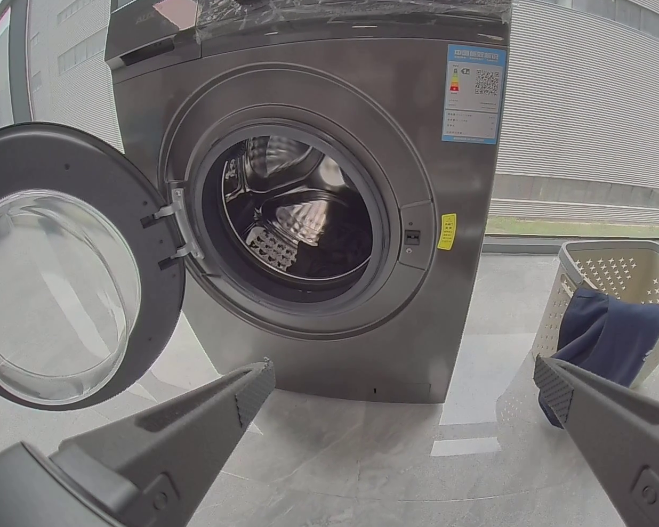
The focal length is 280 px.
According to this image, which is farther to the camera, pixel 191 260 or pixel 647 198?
pixel 647 198

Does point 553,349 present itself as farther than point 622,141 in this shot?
No

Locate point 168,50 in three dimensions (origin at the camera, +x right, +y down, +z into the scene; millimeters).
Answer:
(-239, -274, 299)

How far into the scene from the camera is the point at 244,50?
27.8cm

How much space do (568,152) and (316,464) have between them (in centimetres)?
139.6

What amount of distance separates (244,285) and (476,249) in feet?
1.294

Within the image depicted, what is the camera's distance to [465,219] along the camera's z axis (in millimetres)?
326

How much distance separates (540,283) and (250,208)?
1035 millimetres

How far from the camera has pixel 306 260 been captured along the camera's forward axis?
23.67 inches

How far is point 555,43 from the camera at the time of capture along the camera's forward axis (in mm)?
611

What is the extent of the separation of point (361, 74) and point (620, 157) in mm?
1372

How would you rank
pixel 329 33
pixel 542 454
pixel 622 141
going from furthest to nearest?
pixel 622 141 > pixel 542 454 > pixel 329 33

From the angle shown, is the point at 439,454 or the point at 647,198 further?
the point at 647,198

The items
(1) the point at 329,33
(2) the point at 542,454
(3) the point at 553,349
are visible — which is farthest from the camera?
(3) the point at 553,349

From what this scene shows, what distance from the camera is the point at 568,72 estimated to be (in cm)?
65.1

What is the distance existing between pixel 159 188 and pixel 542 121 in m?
1.260

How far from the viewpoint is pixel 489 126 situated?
9.96 inches

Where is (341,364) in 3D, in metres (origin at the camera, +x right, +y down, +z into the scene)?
(0.019, 0.208, 0.567)

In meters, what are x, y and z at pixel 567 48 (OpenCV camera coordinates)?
(0.872, -0.821, 0.602)

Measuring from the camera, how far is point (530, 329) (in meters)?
0.724

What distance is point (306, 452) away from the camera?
571mm

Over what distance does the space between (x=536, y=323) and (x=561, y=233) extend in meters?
0.628

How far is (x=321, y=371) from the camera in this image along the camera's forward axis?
1.965 feet
